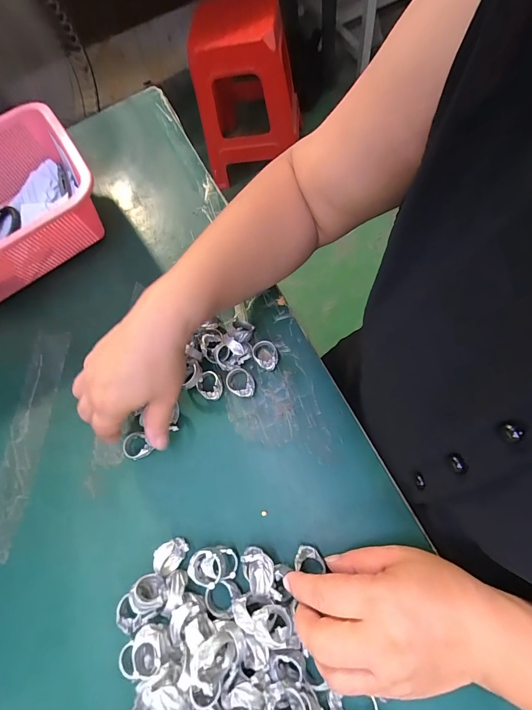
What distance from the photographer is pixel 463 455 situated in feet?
0.645

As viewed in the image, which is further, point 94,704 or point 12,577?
point 12,577

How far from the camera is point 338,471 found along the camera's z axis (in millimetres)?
290

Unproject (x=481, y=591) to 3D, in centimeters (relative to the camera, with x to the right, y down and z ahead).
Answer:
(13.4, 14.7, 20.9)

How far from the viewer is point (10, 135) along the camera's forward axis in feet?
1.422

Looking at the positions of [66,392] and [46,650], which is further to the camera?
[66,392]

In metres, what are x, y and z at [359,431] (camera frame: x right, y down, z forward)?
(0.084, 0.068, 0.302)

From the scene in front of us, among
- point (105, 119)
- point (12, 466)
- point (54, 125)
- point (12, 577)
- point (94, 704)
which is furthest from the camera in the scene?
point (105, 119)

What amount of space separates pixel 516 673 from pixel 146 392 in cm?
28.4

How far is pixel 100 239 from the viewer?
1.406 feet

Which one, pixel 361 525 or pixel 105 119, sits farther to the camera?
pixel 105 119

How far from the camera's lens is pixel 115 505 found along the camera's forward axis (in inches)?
12.41

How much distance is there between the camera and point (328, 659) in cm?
19.7

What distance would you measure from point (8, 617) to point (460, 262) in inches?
17.79

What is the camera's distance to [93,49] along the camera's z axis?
4.450 feet

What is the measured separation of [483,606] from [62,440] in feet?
1.220

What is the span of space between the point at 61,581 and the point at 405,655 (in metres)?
0.288

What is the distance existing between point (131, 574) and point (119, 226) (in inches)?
15.90

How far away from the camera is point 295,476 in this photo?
11.62 inches

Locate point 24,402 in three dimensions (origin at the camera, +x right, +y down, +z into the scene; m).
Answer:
(-0.275, 0.055, 0.382)

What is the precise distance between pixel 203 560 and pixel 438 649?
0.169m

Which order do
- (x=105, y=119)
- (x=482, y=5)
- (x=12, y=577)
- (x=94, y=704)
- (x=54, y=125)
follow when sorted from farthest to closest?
1. (x=105, y=119)
2. (x=54, y=125)
3. (x=12, y=577)
4. (x=94, y=704)
5. (x=482, y=5)

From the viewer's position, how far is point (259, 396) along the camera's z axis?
32.8cm
